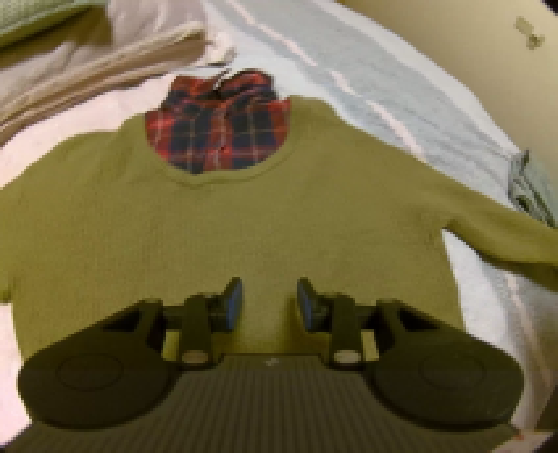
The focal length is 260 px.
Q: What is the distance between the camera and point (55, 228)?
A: 7.5 inches
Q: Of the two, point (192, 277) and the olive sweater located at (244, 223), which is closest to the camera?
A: point (192, 277)
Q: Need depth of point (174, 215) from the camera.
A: 8.5 inches
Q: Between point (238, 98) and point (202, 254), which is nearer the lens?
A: point (202, 254)
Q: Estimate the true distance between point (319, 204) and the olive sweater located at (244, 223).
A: 2.8 inches
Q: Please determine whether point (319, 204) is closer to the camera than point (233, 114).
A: yes
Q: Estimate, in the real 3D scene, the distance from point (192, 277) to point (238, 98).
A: 9.1 inches
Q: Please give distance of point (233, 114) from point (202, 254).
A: 7.2 inches
